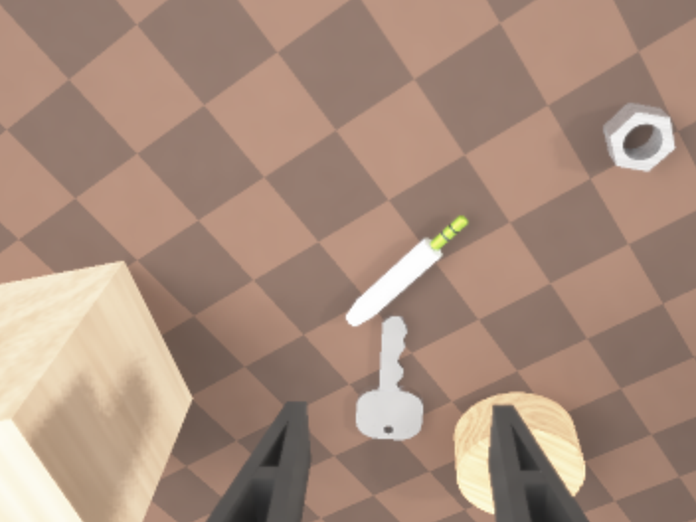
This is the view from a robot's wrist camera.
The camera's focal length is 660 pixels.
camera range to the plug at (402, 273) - 20.9 cm
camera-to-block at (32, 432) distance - 17.0 cm
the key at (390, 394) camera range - 24.2 cm
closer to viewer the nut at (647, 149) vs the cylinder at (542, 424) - The nut
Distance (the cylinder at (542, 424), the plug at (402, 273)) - 7.4 cm
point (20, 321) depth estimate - 20.6 cm
